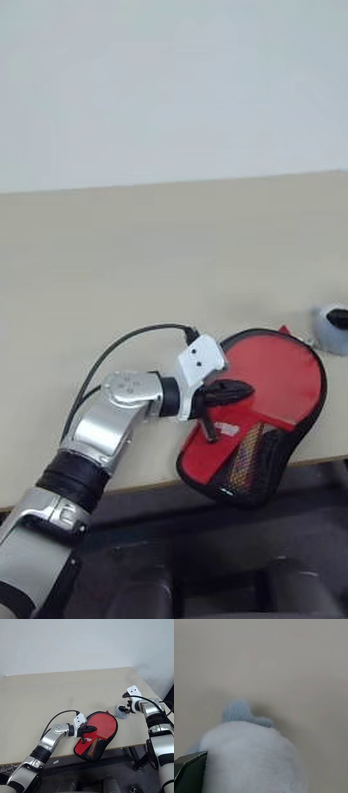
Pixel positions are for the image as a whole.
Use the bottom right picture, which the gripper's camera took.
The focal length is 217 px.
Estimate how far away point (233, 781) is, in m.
0.09
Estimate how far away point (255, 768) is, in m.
0.09
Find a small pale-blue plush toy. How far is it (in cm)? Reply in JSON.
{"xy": [250, 784], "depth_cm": 8.9}
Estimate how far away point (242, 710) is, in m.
0.12
